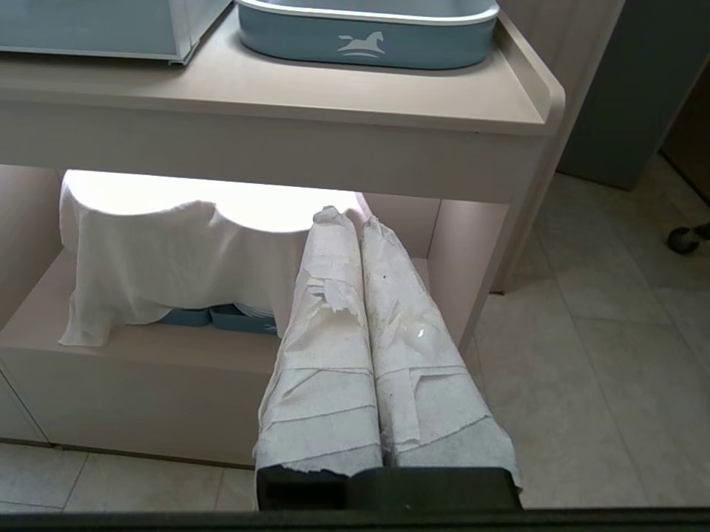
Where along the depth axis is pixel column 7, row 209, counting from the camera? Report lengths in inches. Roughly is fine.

about 33 inches

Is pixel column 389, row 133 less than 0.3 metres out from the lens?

no

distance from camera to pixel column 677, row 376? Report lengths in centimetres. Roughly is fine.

about 145 centimetres

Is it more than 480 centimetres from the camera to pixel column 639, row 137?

no

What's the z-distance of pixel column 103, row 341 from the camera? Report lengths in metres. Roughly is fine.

about 0.84 metres

